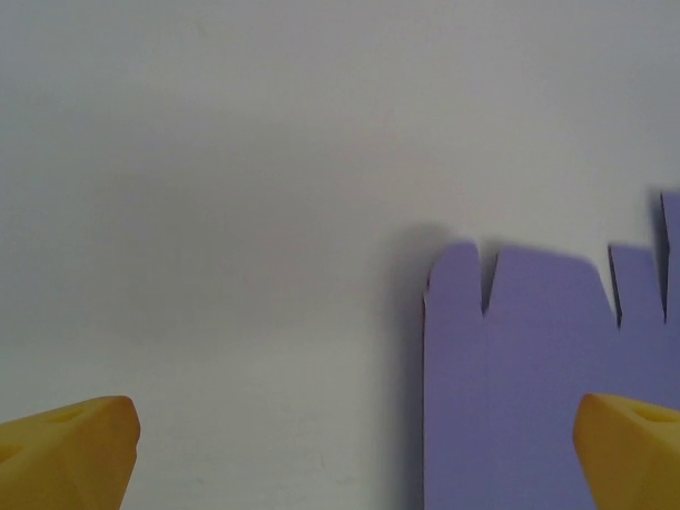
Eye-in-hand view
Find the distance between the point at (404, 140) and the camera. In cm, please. 23.3 cm
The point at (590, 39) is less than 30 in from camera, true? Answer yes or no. yes
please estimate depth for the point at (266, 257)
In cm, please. 19.3 cm
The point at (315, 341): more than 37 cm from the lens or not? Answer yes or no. no
